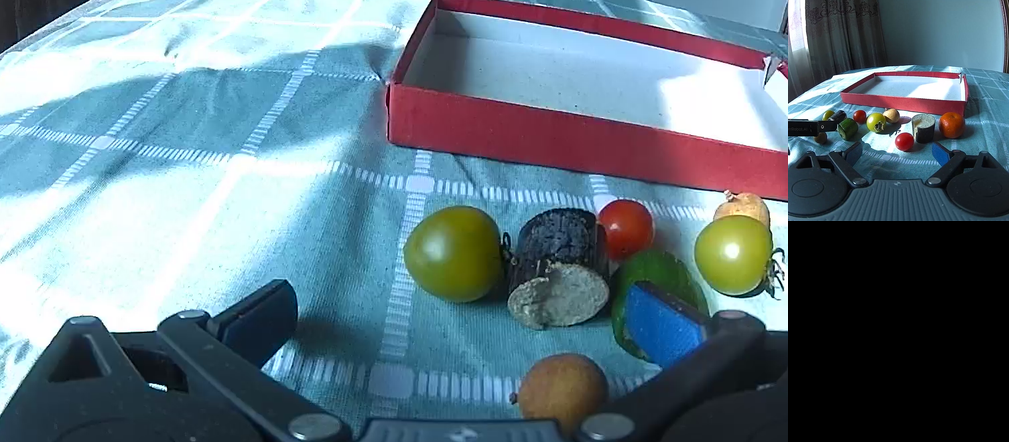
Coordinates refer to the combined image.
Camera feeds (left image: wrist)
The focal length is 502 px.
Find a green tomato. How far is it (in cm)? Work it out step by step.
Location: (456, 254)
Edges: (403, 260), (500, 250)
Size in pixels = √((500 − 403)² + (260 − 250)²) = 98 px
Real size ≈ 3.4 cm
Depth = focal length × real size ÷ size in pixels = 502 × 3.4 ÷ 98 = 17.4 cm
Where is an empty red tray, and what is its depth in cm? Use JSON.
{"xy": [629, 146], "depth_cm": 24.1}
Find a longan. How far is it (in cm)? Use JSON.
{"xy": [563, 386], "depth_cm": 12.4}
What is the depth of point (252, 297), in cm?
11.7
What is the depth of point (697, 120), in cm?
32.7
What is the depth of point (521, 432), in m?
0.06
